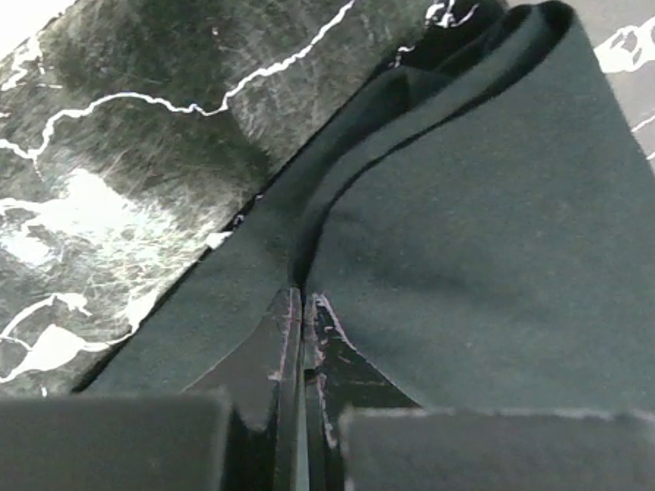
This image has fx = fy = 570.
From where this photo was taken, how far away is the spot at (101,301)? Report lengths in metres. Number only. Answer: 0.175
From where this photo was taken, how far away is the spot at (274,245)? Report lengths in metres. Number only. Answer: 0.180
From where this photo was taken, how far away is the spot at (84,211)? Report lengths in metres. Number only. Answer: 0.157
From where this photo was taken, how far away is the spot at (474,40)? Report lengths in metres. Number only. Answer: 0.167
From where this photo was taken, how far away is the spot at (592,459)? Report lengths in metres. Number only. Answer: 0.033
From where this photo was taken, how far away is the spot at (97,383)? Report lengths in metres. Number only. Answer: 0.189
